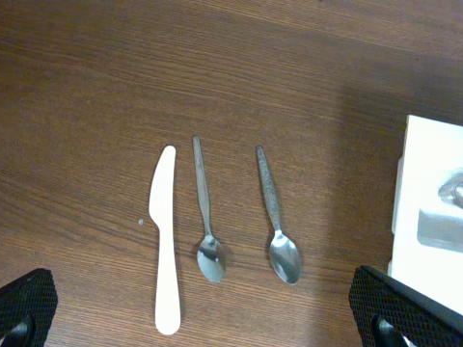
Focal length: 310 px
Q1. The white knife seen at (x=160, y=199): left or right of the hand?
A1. Left.

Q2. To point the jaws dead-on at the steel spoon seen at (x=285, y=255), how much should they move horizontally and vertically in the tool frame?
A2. The gripper should go 3.0 in to the right and 5.1 in down.

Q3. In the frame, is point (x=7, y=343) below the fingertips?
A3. Yes.

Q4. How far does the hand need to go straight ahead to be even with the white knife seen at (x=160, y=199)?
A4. 7.6 in from the fingertips.

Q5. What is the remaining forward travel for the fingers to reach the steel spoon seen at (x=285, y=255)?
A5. 6.4 in.

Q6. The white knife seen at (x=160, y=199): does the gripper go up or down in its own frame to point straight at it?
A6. It's down.

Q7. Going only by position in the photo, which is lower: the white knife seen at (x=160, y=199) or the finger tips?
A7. In the photo, the finger tips appear lower than the white knife seen at (x=160, y=199).

